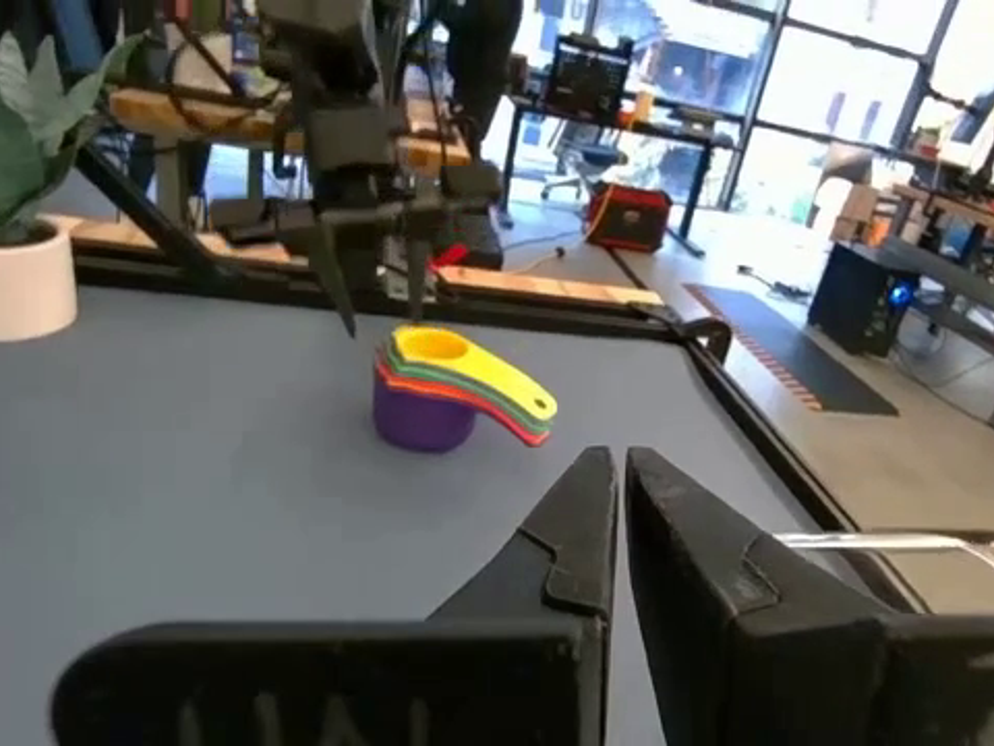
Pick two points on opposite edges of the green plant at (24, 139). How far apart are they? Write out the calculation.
Real size ≈ 13.3 cm
Opposite edges: (22, 242), (26, 66)
Size in pixels = sqrt((26 - 22)^2 + (242 - 66)^2) = 176 px
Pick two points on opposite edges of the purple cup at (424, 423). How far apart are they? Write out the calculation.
Real size ≈ 7.1 cm
Opposite edges: (374, 406), (466, 437)
Size in pixels = sqrt((466 - 374)^2 + (437 - 406)^2) = 97 px
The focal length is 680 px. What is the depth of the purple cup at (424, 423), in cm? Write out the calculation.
Distance from the camera = focal length * real size / size in pixels = 680 * 7.1 / 97 = 49.8 cm
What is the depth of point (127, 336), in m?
0.553
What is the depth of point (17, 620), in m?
0.307
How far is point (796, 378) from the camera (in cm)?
302.6
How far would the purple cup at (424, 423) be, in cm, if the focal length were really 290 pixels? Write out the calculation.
Distance from the camera = focal length * real size / size in pixels = 290 * 7.1 / 97 = 21.2 cm
